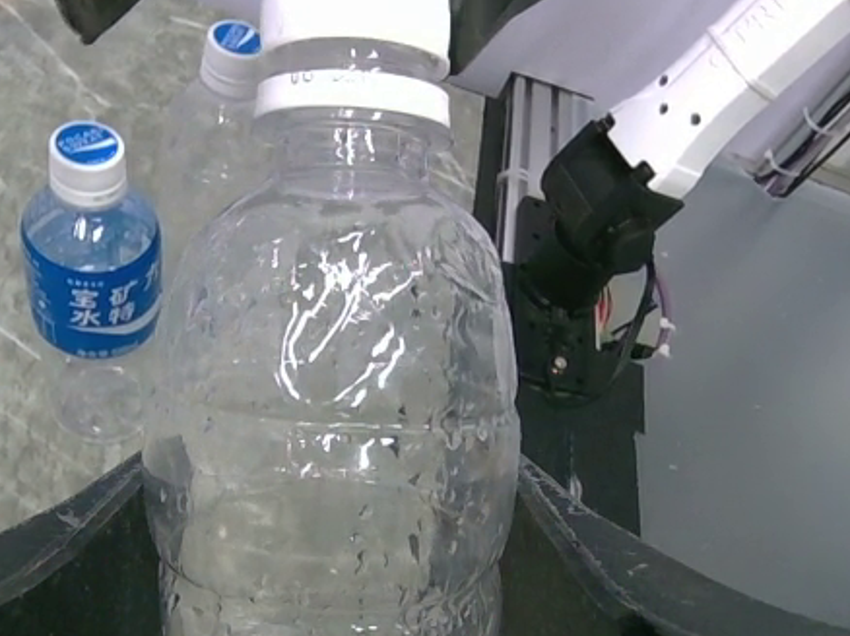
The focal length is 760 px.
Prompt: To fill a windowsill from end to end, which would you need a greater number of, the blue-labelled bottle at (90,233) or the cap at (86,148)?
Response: the cap

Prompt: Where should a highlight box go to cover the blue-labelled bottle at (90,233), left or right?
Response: left

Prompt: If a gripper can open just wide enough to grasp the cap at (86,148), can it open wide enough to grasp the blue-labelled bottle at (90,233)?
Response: no

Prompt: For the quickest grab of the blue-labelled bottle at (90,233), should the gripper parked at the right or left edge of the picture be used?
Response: left

